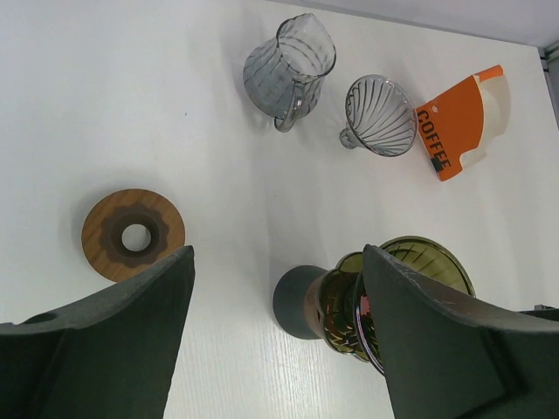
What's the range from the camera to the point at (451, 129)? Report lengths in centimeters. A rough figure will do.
Roughly 50 centimeters from the viewpoint.

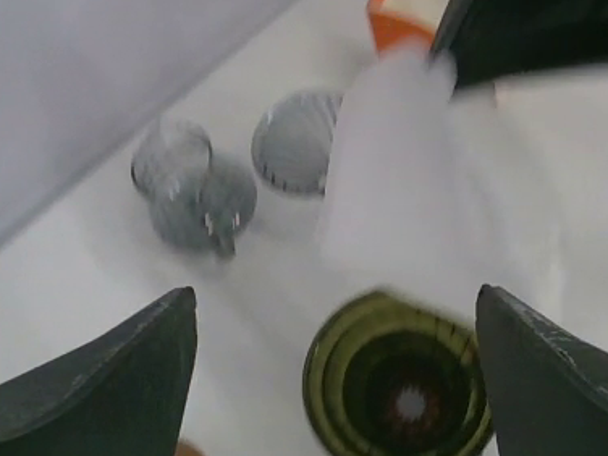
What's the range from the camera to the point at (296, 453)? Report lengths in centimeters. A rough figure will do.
Roughly 53 centimeters from the viewpoint.

